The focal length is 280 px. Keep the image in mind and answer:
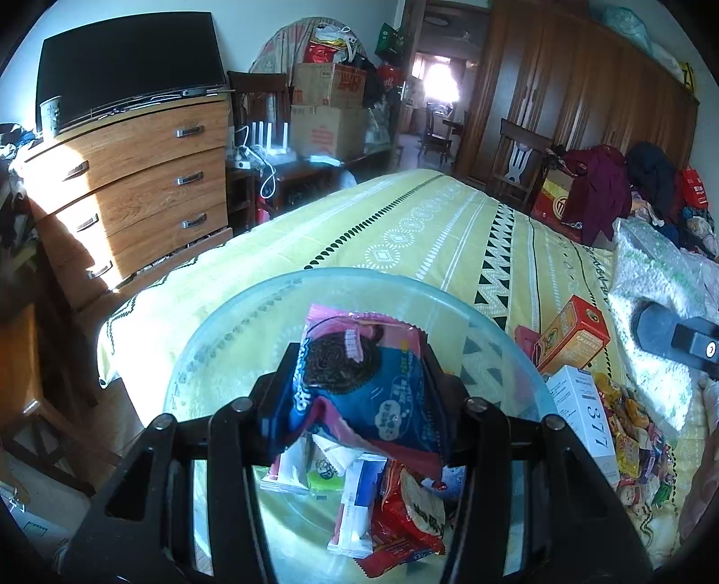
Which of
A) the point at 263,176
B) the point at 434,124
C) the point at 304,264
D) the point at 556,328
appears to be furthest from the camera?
the point at 434,124

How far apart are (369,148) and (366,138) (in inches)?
2.99

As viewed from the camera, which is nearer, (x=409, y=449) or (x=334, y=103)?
(x=409, y=449)

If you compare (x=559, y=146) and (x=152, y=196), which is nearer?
(x=152, y=196)

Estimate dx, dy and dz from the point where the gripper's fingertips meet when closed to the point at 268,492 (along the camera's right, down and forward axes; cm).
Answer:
(-8.0, 16.0, 6.5)

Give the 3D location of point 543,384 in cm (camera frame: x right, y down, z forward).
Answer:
(19.7, 10.3, 22.4)

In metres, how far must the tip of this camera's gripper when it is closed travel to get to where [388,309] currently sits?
0.191

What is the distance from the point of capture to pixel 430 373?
0.297ft

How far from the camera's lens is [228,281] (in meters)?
0.411

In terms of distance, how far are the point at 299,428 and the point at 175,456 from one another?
0.042 metres

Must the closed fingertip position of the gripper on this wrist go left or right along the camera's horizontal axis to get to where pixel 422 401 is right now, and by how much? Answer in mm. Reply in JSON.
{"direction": "right", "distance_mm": 23}

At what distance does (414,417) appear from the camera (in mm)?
80

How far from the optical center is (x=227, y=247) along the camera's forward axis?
1.570ft

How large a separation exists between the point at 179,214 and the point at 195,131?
0.313 meters

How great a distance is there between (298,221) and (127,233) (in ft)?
2.084

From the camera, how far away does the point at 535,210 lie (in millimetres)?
1437

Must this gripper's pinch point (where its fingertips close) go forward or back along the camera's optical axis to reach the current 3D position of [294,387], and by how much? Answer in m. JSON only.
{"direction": "back", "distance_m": 0.043}

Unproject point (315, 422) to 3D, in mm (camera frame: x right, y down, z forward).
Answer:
(-13, 46, 83)

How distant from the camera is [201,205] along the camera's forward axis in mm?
920

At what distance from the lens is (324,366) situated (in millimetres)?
88

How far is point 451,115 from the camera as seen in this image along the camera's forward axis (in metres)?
3.321

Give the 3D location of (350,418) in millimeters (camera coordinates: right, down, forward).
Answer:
(-1, 42, 79)

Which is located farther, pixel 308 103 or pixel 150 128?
pixel 308 103

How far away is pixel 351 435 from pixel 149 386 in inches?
12.28

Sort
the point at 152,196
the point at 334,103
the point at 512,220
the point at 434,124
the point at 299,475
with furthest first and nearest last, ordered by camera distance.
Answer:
the point at 434,124
the point at 334,103
the point at 512,220
the point at 152,196
the point at 299,475

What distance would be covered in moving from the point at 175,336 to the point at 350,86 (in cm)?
160.9

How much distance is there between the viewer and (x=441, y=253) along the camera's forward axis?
2.030 ft
